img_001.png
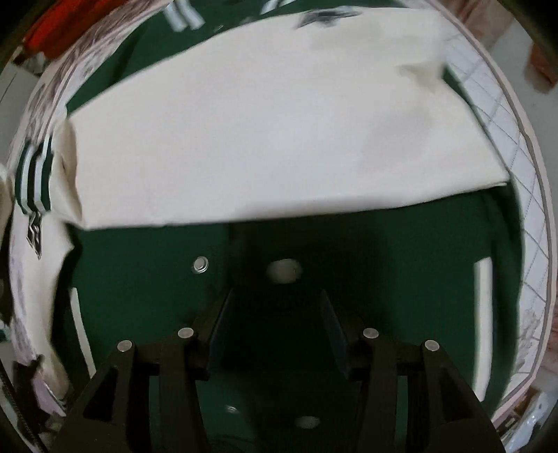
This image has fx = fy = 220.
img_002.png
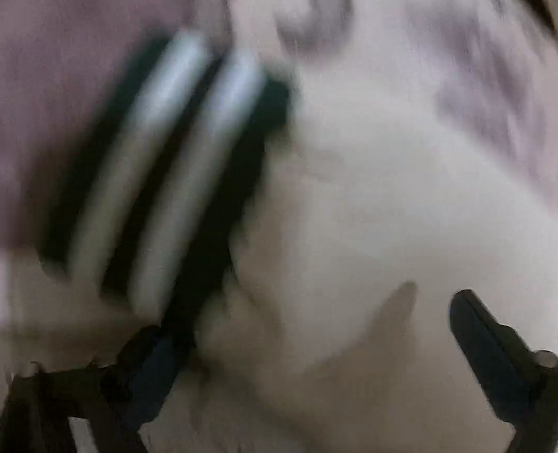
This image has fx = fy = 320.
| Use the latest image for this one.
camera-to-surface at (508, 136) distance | 0.171 m |
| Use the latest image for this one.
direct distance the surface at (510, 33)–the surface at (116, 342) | 0.345 m |
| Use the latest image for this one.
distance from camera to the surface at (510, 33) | 0.183 m |
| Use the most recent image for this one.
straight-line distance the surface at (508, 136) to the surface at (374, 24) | 0.121 m |
